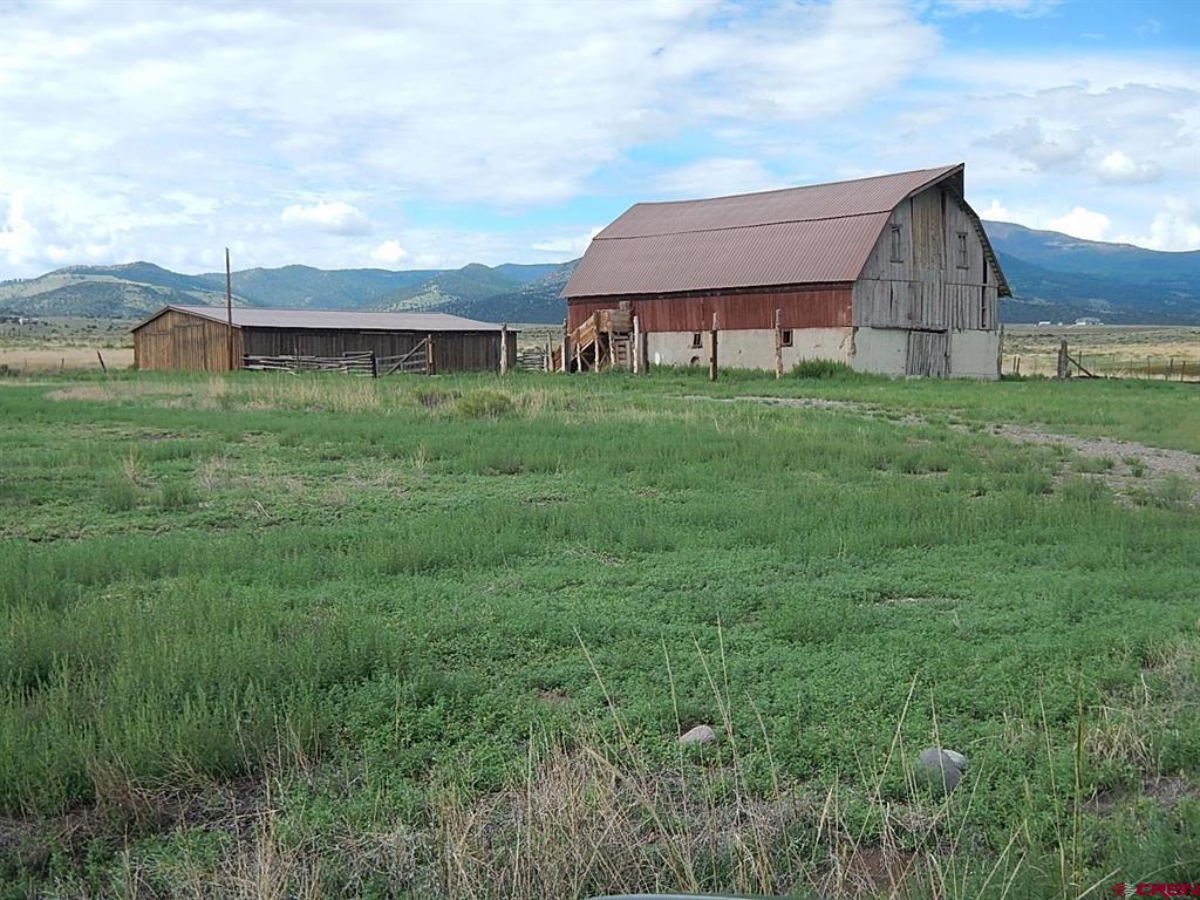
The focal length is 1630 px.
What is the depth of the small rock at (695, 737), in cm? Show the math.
Edges: (677, 740), (716, 733)
Physical size ≈ 17.5 cm
Size in pixels = √((716 - 677)² + (740 - 733)²) = 40 px
Depth = focal length × physical size / size in pixels = 1630 × 17.5 / 40 = 713.1 cm
